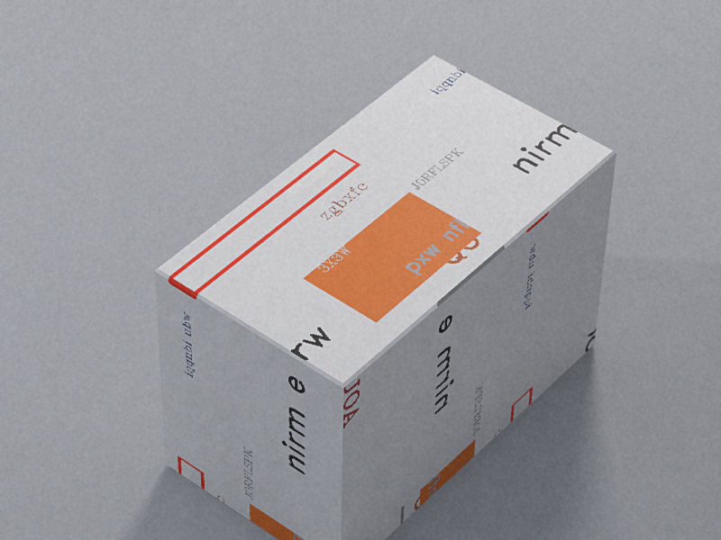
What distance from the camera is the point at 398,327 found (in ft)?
2.216

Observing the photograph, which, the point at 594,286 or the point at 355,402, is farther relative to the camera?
the point at 594,286

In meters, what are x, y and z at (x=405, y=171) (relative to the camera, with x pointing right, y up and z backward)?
(0.013, 0.028, -0.720)

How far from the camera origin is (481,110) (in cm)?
74.0

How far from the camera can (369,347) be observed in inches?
26.37

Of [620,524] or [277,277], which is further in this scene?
[620,524]

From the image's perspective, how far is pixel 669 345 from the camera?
2.580ft

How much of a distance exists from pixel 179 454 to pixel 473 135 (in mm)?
127

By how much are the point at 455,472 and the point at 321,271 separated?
90 millimetres

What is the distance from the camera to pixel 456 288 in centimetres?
68.7

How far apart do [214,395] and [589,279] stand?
0.412 ft

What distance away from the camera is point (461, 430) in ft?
2.410

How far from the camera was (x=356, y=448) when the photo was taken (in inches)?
26.91

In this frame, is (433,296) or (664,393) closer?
(433,296)

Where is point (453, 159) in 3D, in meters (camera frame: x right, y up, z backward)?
(0.027, 0.032, -0.724)

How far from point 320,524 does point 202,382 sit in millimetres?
52

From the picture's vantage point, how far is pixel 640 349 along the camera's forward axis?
78.5 centimetres

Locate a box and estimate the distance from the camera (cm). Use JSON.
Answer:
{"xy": [382, 308], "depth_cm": 68.0}
